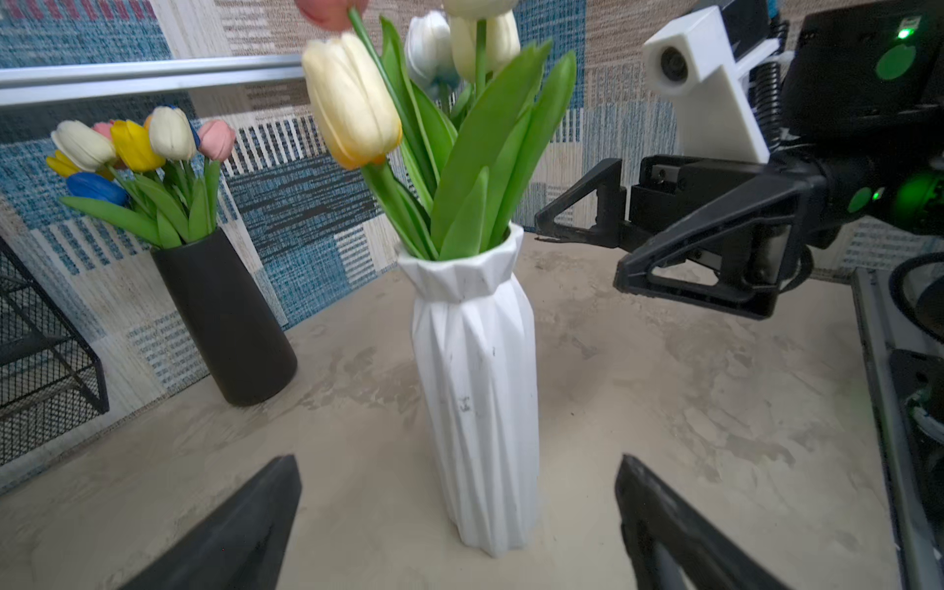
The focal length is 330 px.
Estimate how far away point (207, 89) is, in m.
0.479
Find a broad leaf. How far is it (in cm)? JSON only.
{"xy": [558, 87], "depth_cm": 14.7}
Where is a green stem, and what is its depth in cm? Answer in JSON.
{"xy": [480, 25], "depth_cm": 15.0}
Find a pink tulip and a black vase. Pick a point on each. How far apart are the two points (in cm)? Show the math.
Pink tulip: at (218, 136), depth ≈ 37.3 cm
Black vase: at (244, 347), depth ≈ 41.6 cm
Difference in the image plane ≈ 23.0 cm
Depth difference = 41.6 - 37.3 = 4.3 cm
Straight-line distance = √(difference in the image plane² + depth difference²) = √(23.0² + 4.3²) = 23.4 cm
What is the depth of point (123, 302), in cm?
46.3
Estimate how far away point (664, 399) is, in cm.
35.9
